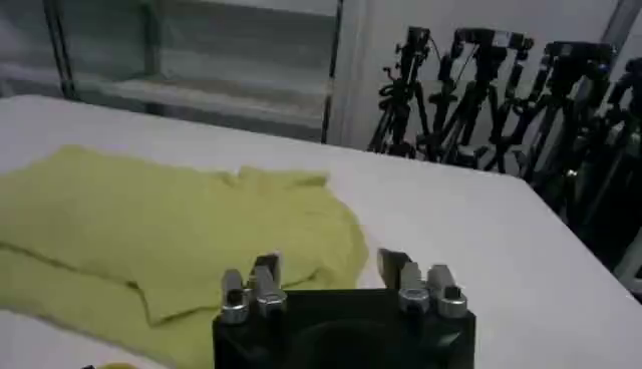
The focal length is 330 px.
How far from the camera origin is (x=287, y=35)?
55.39 inches

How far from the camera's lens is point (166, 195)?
1.514 ft

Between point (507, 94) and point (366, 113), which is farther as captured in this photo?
point (366, 113)

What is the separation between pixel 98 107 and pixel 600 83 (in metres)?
1.417

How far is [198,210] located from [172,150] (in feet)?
0.732

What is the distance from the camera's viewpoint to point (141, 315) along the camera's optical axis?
279 millimetres

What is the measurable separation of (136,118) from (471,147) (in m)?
1.157

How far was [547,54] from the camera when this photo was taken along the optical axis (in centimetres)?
123.3

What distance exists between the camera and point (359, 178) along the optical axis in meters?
0.589

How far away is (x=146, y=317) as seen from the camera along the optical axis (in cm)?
28.0

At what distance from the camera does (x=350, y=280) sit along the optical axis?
34.8cm

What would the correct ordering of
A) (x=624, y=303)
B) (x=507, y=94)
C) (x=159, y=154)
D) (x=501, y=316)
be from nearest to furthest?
(x=501, y=316), (x=624, y=303), (x=159, y=154), (x=507, y=94)

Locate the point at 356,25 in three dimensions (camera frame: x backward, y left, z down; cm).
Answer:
(-142.8, -13.6, -71.3)

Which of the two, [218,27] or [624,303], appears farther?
[218,27]

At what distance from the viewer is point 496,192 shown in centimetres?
61.2

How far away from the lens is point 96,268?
321 millimetres

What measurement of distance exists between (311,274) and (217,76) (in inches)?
56.03

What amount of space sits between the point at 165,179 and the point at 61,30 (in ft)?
3.376

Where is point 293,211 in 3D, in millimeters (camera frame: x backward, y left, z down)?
(-461, 44, 28)

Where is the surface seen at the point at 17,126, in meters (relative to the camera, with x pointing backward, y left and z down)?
(-0.626, 0.585, -0.122)

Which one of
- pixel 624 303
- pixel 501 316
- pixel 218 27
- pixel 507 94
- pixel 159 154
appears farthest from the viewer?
pixel 218 27

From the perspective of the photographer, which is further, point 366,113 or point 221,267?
point 366,113

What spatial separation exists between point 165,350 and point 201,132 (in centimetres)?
52.9
